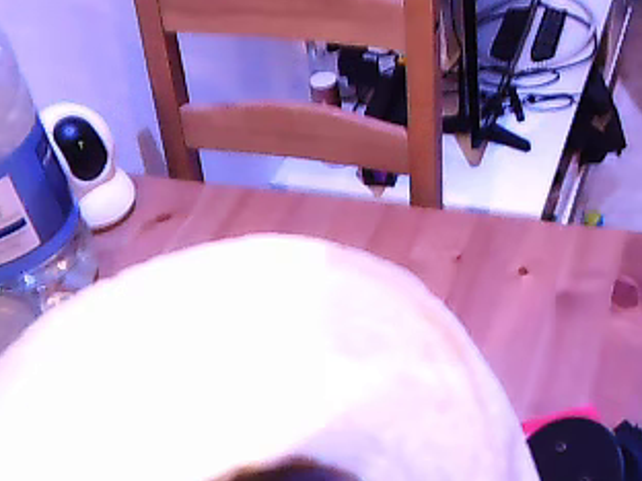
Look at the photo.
- farther item, the surface at 124,307 vs the counter @ 556,276: The counter @ 556,276.
- camera-to-surface at 387,451 distance: 11.8 centimetres.
- the roll @ 225,467-the chair @ 291,70 closer to camera: The roll.
- farther of the surface at 492,124 and the surface at 587,3: The surface at 587,3.
- Euclidean the counter @ 556,276–the roll @ 225,467: 72.1 centimetres.
- more remote of the surface at 95,38 and the surface at 581,260: The surface at 95,38.
- the surface at 7,52 camera range: 76.3 centimetres.
- spatial distance the surface at 587,3 to the chair @ 291,70: 58.0 centimetres.
